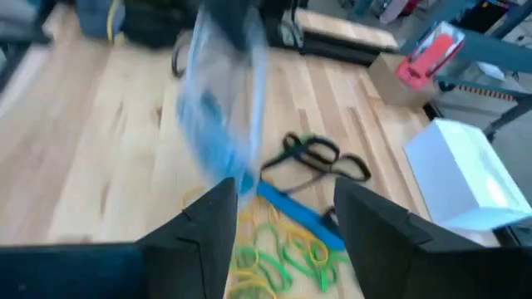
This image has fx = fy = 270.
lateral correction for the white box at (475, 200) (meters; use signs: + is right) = 0.272
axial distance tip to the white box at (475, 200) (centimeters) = 21.8
